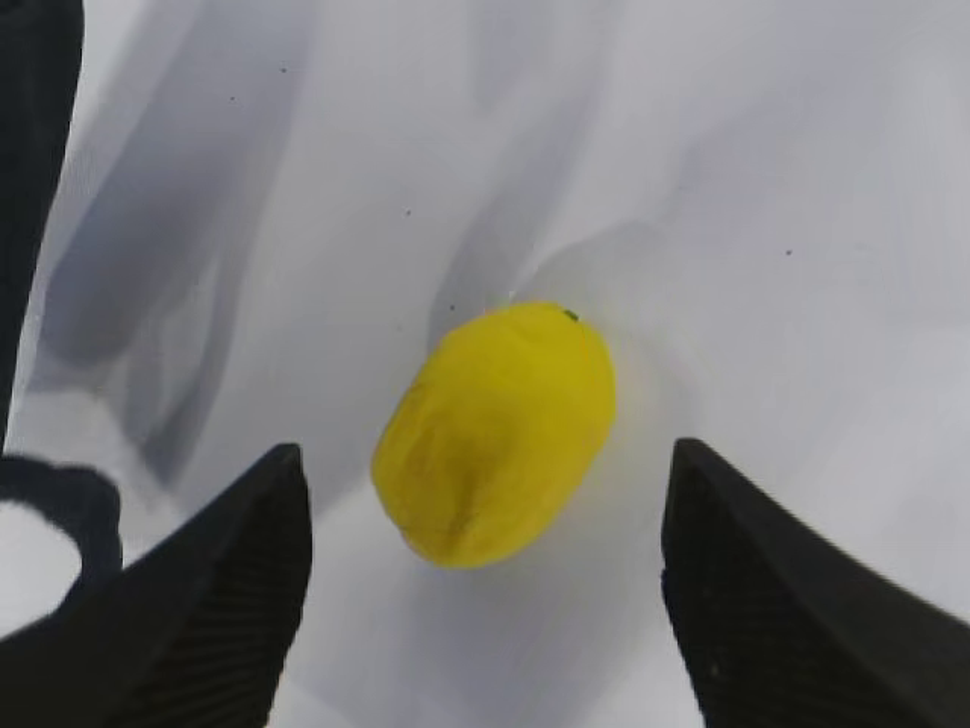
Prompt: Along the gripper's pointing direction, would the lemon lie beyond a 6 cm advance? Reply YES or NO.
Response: NO.

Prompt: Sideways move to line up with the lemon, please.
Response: Right 0.4 cm.

